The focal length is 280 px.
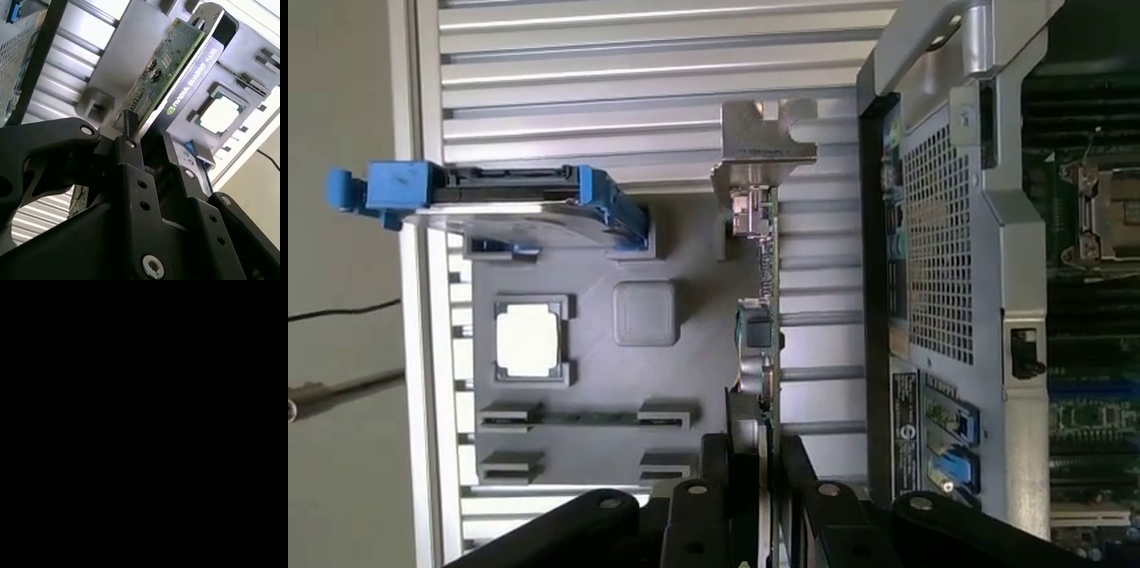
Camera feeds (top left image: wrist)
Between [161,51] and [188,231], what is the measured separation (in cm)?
10.2

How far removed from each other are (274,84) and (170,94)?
286 millimetres

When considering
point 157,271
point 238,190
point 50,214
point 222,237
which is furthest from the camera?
point 238,190

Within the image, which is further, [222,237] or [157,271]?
[222,237]

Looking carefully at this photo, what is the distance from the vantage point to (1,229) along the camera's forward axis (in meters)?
0.066

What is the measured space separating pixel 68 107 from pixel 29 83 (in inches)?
2.43

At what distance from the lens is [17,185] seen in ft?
0.223

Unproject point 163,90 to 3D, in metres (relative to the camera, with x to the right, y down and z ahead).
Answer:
(0.012, -0.025, 0.139)

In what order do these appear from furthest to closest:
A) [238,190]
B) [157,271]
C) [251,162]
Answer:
[238,190] → [251,162] → [157,271]

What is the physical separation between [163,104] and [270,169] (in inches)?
64.03

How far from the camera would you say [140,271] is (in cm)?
5.9

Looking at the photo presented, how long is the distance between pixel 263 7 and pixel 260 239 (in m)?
0.313

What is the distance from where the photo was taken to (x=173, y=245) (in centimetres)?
8.1

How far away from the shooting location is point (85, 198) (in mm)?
111

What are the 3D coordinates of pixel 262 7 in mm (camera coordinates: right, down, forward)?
(144, -155, 322)

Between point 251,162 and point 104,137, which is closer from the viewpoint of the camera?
point 104,137

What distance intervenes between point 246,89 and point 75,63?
0.735 feet

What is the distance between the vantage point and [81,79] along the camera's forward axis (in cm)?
35.5

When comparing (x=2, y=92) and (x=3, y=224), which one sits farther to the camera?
(x=2, y=92)

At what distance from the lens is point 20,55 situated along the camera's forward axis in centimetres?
25.9

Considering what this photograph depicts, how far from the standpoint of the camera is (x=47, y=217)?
0.482 metres

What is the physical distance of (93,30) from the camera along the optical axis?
0.324 m

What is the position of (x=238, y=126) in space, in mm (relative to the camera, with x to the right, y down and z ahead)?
(141, -19, 396)
